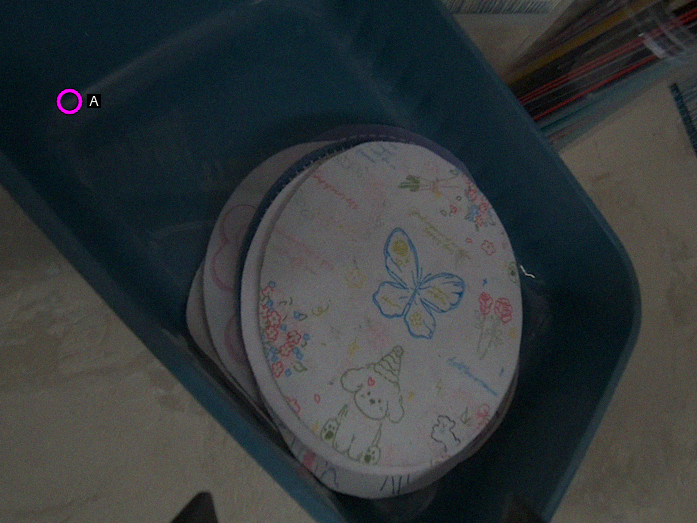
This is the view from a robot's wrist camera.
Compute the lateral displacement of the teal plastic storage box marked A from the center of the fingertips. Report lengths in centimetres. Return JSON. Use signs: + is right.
{"right_cm": -16.9}
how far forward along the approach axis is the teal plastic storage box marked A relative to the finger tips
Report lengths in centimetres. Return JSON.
{"value_cm": 17.6}
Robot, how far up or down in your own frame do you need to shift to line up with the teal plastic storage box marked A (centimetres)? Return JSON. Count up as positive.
{"up_cm": 7.9}
